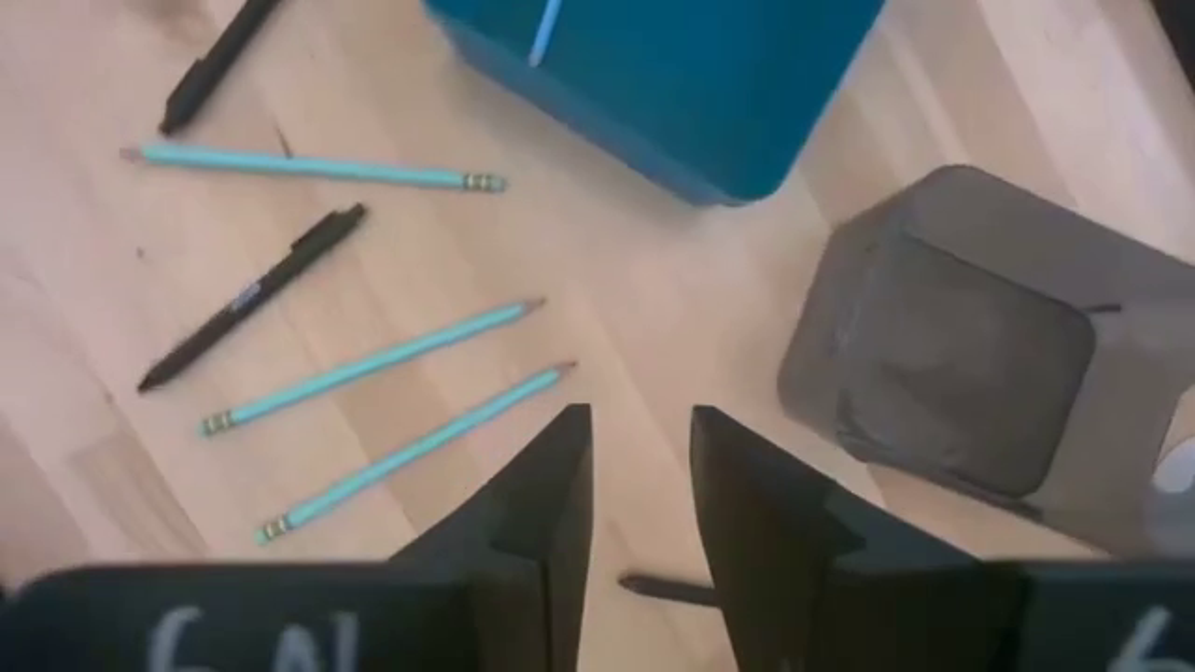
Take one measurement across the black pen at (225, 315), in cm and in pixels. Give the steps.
Real span ≈ 14.6 cm
Opposite edges: (138, 387), (361, 205)
Span in the image = sqrt((361 - 138)^2 + (387 - 205)^2) = 288 px
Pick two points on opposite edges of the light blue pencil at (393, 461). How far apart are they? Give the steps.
Real span ≈ 18.9 cm
Opposite edges: (258, 538), (571, 362)
Span in the image = sqrt((571 - 258)^2 + (538 - 362)^2) = 359 px
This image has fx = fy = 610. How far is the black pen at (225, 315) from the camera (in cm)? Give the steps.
Depth = focal length * real span / span in the image = 610 * 14.6 / 288 = 30.9 cm
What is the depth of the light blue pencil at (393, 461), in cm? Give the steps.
Depth = focal length * real span / span in the image = 610 * 18.9 / 359 = 32.1 cm
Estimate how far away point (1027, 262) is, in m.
0.344
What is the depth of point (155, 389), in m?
0.309
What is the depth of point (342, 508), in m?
0.320
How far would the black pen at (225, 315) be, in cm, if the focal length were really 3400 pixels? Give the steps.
Depth = focal length * real span / span in the image = 3400 * 14.6 / 288 = 172.4 cm
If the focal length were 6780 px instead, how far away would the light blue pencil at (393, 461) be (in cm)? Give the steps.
Depth = focal length * real span / span in the image = 6780 * 18.9 / 359 = 356.9 cm
